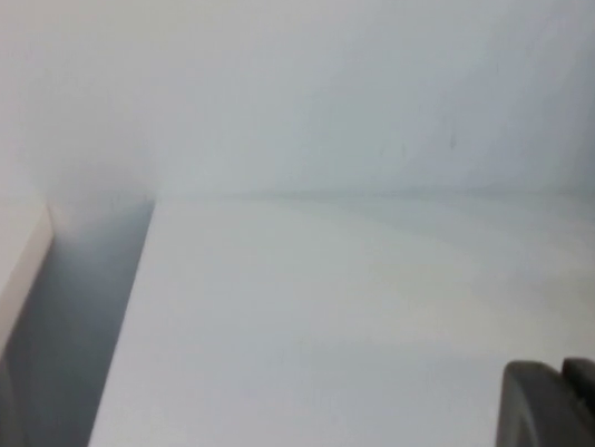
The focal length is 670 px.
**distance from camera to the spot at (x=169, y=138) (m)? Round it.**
Around 0.54 meters

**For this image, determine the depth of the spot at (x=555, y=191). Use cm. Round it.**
Around 59 centimeters

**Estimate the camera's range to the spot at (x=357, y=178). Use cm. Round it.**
Around 57 centimeters

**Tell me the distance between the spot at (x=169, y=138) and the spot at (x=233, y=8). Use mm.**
Around 113 millimeters

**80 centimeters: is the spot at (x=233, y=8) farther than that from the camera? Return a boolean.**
False

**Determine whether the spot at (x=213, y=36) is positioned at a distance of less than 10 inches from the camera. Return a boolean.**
False

